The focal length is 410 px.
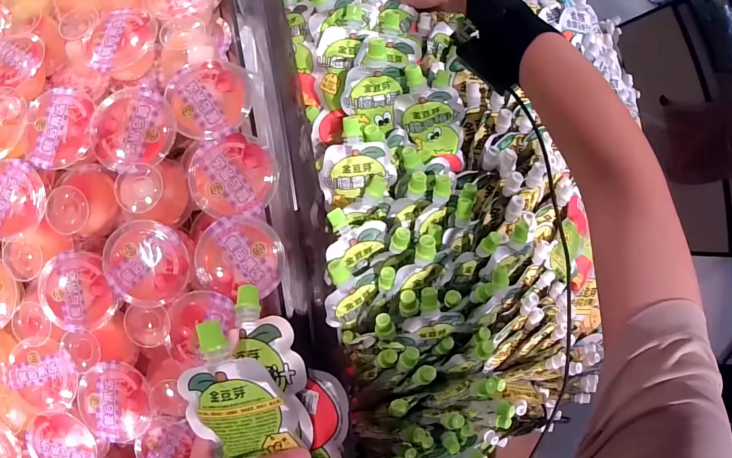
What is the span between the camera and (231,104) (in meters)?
0.315

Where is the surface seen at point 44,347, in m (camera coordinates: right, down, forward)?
(-0.275, 0.098, 0.259)

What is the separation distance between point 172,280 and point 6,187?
17.5 cm

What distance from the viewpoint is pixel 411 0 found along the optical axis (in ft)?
1.320

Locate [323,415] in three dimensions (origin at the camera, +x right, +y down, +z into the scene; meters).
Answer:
(-0.024, 0.118, 0.238)

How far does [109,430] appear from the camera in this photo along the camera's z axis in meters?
0.269

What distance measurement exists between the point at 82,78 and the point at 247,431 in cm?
39.3

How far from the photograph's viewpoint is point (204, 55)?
334mm

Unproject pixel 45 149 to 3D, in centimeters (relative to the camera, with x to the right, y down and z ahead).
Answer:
(-26.1, -7.8, 25.9)

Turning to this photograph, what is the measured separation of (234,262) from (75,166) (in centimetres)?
19.9

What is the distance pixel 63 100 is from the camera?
0.864ft

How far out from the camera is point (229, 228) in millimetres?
316

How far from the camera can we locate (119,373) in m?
0.286

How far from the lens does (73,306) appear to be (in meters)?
0.273

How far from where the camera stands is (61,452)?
9.61 inches
